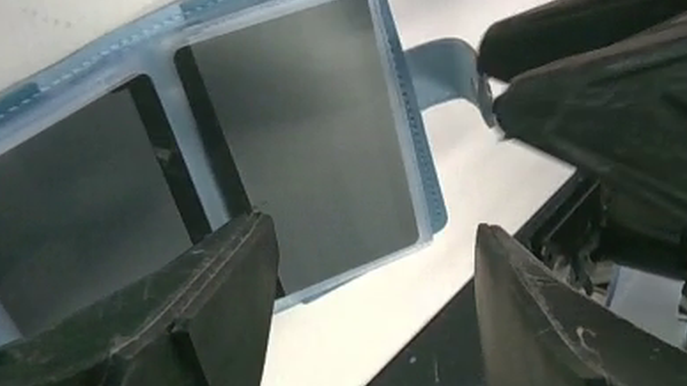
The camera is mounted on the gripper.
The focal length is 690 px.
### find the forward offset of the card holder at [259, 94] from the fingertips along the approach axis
Approx. 4.6 centimeters.

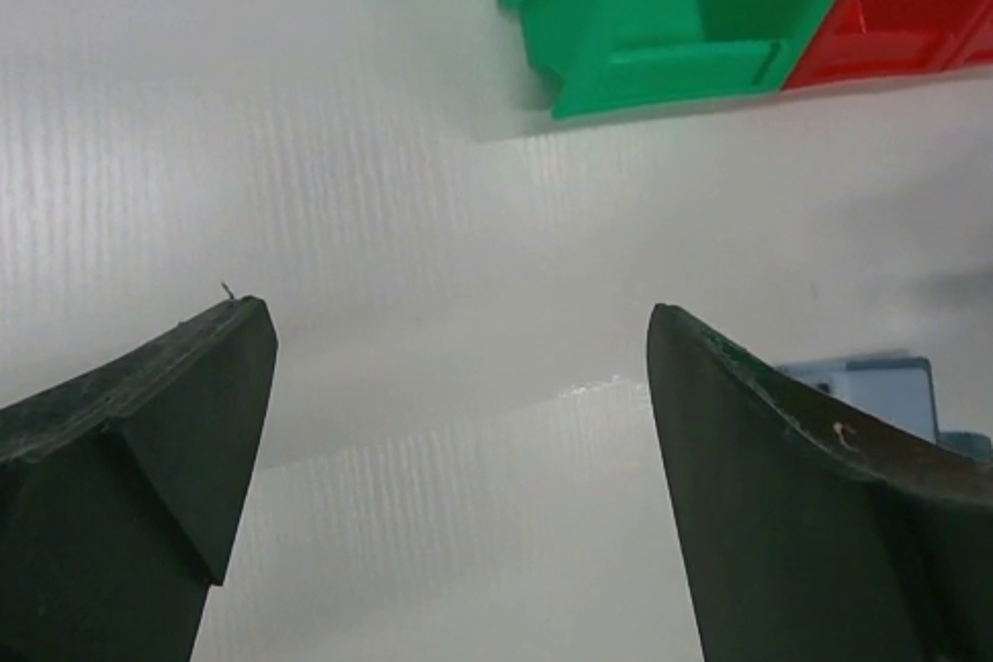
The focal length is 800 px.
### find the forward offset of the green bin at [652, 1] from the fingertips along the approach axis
Approx. 22.7 centimeters.

